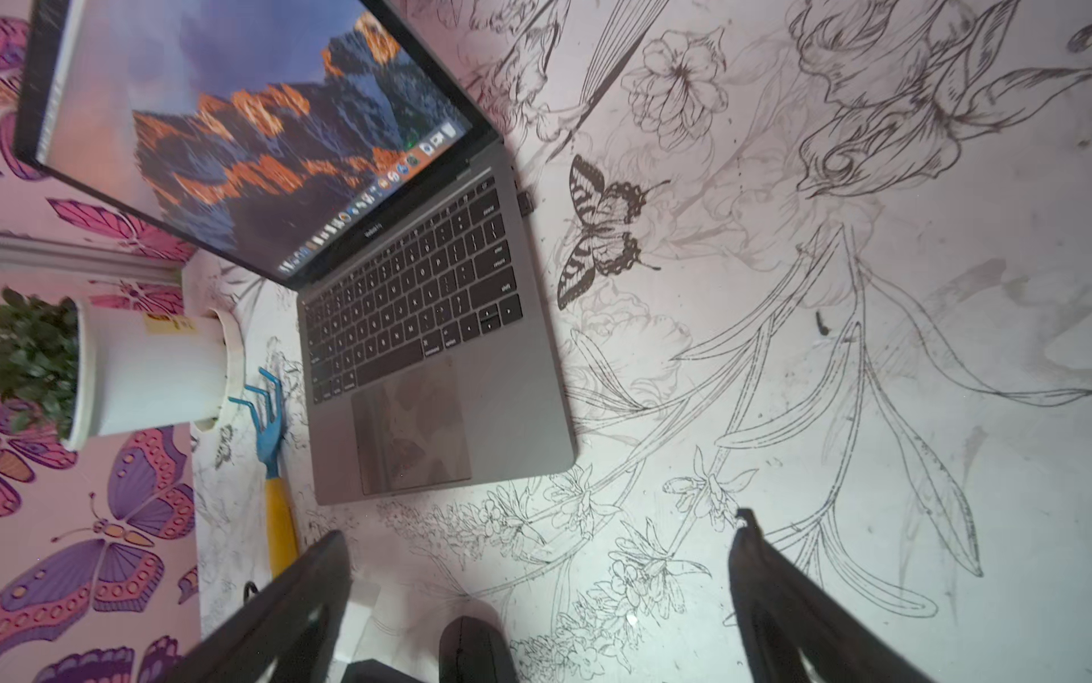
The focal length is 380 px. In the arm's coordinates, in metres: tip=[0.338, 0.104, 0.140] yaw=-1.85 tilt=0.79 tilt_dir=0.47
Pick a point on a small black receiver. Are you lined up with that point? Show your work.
Small black receiver: at (524, 200)
Where the gripper would land if lowered vertically: (678, 456)
Gap right in the image ≈ -0.097 m
Gap up in the image ≈ 0.150 m
Image right, in the arm's axes = (cos(yaw), sin(yaw)) = (cos(-1.85), sin(-1.85)) = (-0.276, -0.961)
Image up, in the arm's axes = (-sin(yaw), cos(yaw)) = (0.961, -0.276)
Move = gap right × image right + gap up × image up = -0.097 × (-0.276, -0.961) + 0.150 × (0.961, -0.276) = (0.171, 0.052) m
New position = tip + move = (0.338, 0.104) + (0.171, 0.052) = (0.509, 0.156) m
Length of the move = √(0.171² + 0.052²) = 0.179 m
Lined up (within 0.02 m)? 0.179 ≥ 0.02, so no
